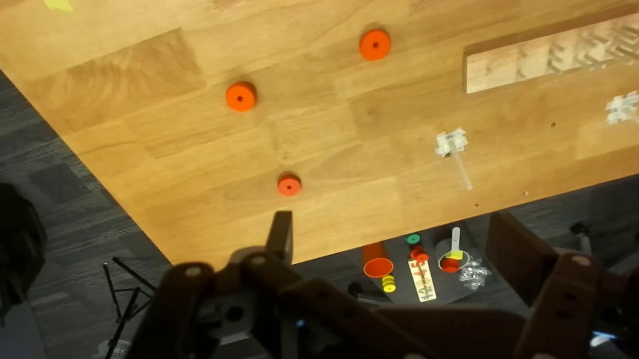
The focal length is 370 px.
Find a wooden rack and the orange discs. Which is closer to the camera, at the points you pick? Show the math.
Wooden rack: pixel (480, 80), depth ≈ 48.8 cm
Orange discs: pixel (289, 184), depth ≈ 57.3 cm
Comparison: 48.8 < 57.3
Closer: wooden rack
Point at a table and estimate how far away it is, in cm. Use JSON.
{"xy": [175, 149], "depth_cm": 53.2}
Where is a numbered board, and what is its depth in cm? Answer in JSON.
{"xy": [422, 284], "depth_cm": 116.0}
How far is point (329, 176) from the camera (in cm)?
58.1
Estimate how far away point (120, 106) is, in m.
0.49
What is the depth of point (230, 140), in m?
0.53
